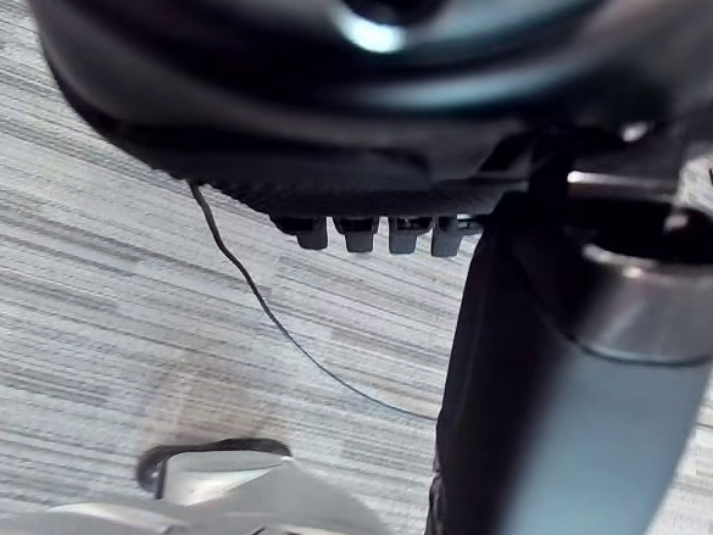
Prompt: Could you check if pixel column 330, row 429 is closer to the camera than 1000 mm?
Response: yes

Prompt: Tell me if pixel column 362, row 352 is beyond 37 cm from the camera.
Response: yes

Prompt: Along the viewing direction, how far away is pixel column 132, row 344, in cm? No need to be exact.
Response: around 57 cm

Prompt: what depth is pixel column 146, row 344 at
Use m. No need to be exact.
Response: around 0.57 m

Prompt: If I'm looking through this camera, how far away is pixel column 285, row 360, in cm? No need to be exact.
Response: around 61 cm

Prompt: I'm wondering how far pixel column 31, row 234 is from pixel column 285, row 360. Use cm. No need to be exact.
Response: around 41 cm

